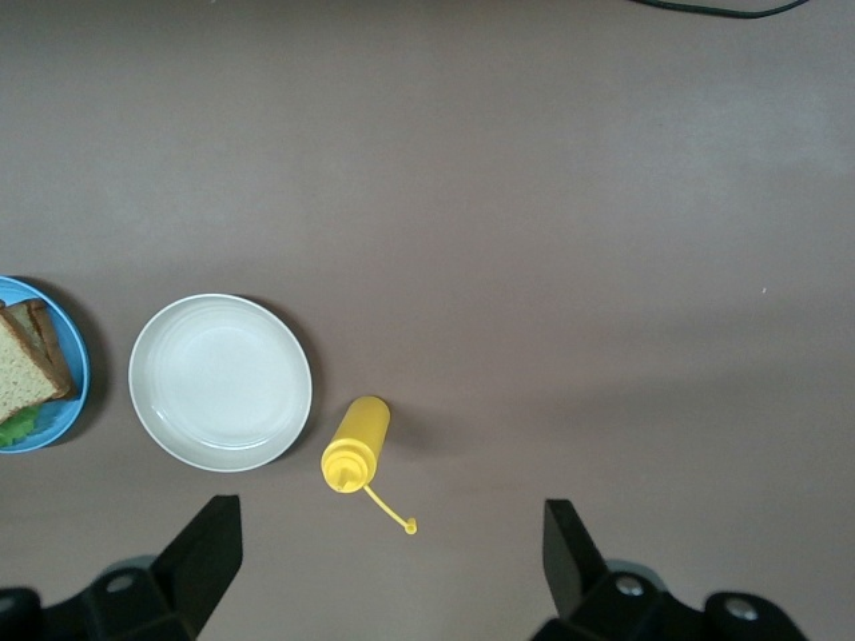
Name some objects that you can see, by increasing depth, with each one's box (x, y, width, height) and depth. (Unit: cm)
- yellow squeeze bottle: [321, 397, 96, 137]; 43.1 cm
- sandwich: [0, 300, 75, 123]; 54.9 cm
- white plate: [128, 294, 183, 177]; 57.2 cm
- blue plate: [0, 276, 91, 178]; 58.0 cm

